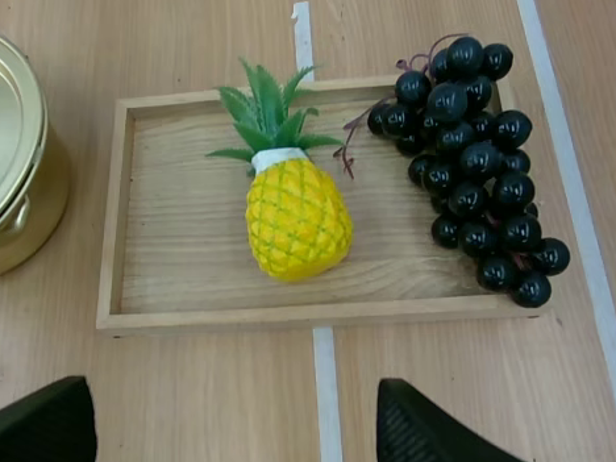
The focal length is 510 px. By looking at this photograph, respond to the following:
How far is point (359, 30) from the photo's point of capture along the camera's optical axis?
0.387 m

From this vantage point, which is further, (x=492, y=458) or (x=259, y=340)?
(x=259, y=340)

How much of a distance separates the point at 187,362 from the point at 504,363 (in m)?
0.188

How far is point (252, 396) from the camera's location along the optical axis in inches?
11.67

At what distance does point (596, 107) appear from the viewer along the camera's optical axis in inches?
13.77

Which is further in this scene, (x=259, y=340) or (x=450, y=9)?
(x=450, y=9)

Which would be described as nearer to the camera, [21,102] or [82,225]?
[21,102]

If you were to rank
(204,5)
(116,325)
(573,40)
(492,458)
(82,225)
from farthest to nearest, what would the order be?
(204,5), (573,40), (82,225), (116,325), (492,458)

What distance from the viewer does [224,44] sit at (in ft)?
1.290

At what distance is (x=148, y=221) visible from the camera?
0.334 meters

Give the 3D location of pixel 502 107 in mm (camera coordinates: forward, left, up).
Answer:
(327, -121, 77)

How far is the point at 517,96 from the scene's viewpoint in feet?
1.170

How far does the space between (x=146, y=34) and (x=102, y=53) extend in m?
0.038

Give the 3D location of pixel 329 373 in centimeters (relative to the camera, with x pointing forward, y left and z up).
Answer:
(29.9, -1.3, -8.4)

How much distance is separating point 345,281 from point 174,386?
122mm

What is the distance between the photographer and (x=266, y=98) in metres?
0.293

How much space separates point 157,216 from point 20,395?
0.141 metres

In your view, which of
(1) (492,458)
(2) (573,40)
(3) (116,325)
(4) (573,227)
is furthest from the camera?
(2) (573,40)

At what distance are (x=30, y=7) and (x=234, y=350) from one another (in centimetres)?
33.8

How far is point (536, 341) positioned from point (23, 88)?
13.20 inches

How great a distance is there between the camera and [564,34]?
372 millimetres

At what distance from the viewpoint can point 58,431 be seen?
9.6 cm

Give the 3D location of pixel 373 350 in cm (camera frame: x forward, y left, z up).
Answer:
(30.1, -3.9, -7.2)
